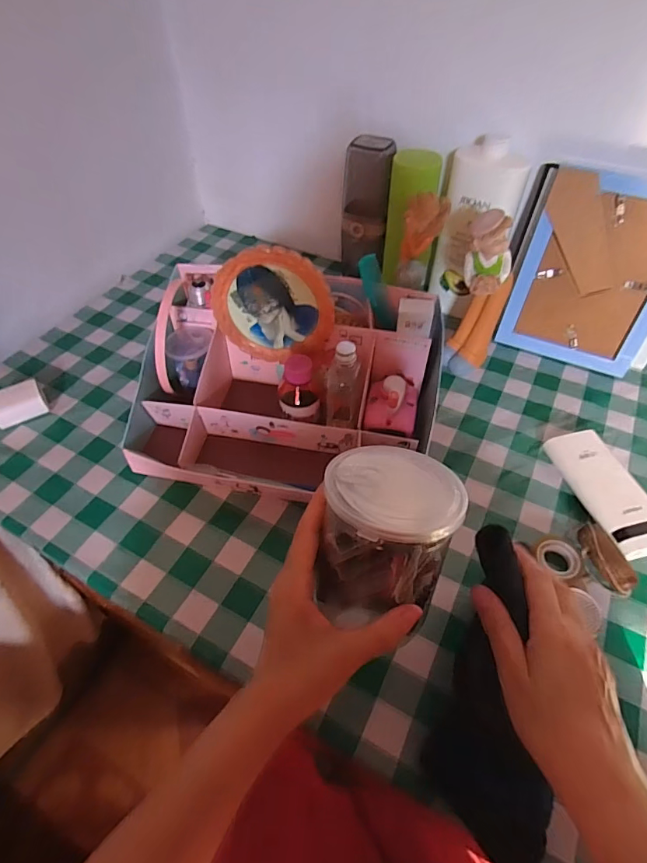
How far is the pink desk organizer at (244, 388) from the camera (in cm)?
49.5
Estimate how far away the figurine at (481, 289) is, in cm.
53.3
